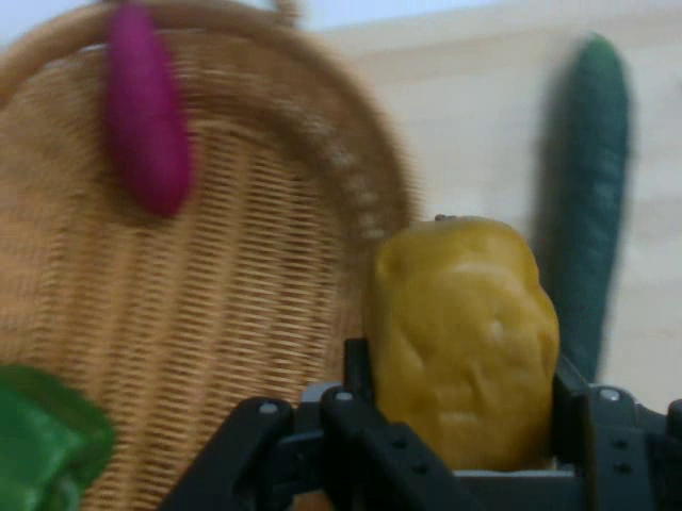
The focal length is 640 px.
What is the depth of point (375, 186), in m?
0.348
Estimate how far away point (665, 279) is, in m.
0.378
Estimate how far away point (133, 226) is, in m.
0.386
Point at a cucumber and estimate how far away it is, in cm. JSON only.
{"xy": [598, 130], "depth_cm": 36.6}
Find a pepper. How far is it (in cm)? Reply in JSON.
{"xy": [463, 327], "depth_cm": 15.0}
